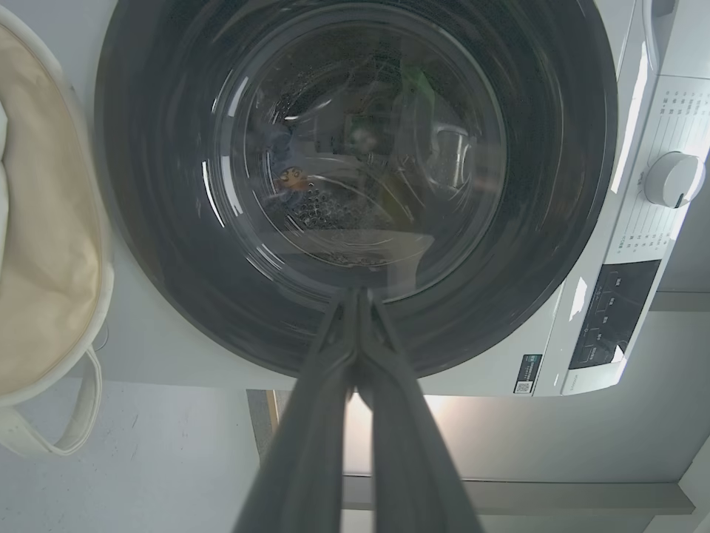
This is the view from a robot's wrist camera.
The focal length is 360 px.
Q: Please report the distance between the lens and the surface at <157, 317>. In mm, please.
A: 495 millimeters
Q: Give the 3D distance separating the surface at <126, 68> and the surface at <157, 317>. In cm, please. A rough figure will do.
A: 31 centimeters
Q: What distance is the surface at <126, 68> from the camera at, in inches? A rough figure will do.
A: 12 inches
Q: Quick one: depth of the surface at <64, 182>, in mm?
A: 381 millimeters
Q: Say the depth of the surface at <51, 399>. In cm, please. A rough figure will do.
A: 58 centimeters
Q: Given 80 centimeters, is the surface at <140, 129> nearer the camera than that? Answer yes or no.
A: yes
